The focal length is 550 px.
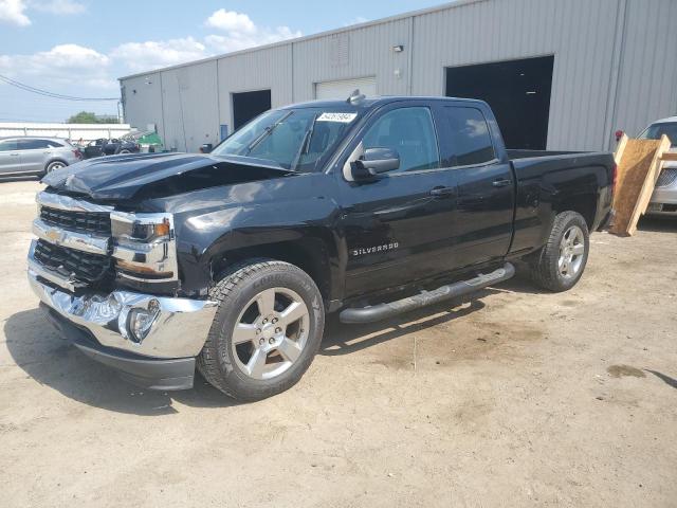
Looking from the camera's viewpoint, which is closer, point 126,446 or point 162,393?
point 126,446

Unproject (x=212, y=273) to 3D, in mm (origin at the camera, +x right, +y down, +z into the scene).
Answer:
(-752, 116, 3264)

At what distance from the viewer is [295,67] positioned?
2222 cm

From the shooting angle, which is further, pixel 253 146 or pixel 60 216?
pixel 253 146

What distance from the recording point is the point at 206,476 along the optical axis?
276 centimetres

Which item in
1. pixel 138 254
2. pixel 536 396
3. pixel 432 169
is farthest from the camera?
pixel 432 169

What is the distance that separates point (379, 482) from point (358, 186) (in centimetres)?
195

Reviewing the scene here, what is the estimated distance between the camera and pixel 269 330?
3453 millimetres

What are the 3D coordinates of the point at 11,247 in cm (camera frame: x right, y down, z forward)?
(-481, -10, 805)

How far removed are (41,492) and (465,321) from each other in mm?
3594

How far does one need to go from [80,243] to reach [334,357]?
1964 mm

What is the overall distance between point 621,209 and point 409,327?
6573 mm

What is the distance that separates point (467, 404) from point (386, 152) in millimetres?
1738

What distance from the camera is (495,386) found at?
375 centimetres

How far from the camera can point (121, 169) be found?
11.7 ft

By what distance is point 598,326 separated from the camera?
4922 millimetres

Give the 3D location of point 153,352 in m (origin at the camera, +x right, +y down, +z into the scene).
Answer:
(-1.02, 0.55, 3.04)

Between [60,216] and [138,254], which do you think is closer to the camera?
[138,254]

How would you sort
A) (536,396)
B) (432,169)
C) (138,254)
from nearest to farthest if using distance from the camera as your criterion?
(138,254) → (536,396) → (432,169)

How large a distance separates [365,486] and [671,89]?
1287 cm

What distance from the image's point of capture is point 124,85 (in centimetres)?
3878

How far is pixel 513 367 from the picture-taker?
13.3ft

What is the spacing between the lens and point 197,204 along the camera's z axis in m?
3.14
